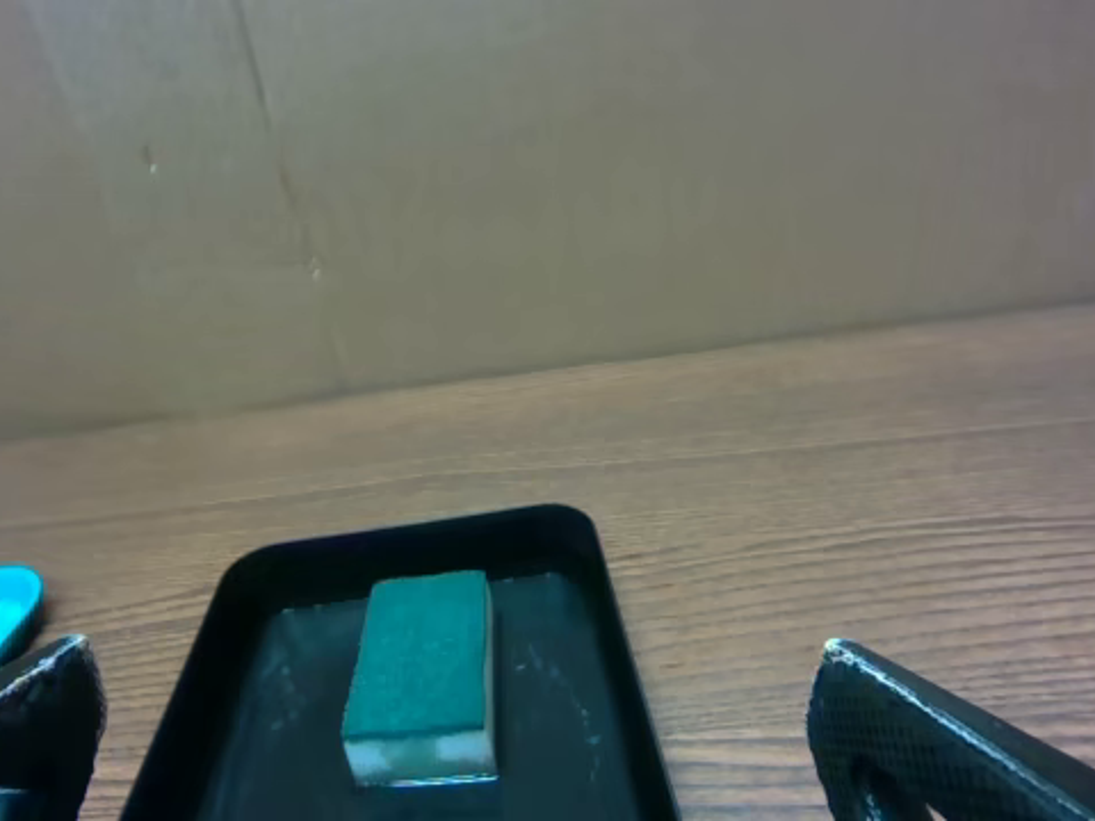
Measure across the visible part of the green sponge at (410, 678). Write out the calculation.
True size ≈ 5.7 cm
Edges: (355, 680), (491, 676)
Size in the image = √((491 - 355)² + (680 - 676)²) = 136 px
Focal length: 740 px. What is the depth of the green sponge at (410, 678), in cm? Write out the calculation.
Depth = focal length × true size / size in the image = 740 × 5.7 / 136 = 31.0 cm
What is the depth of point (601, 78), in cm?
52.0
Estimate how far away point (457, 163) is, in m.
0.554
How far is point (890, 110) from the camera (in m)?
0.517
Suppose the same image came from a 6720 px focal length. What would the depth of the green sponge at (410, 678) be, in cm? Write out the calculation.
Depth = focal length × true size / size in the image = 6720 × 5.7 / 136 = 281.6 cm
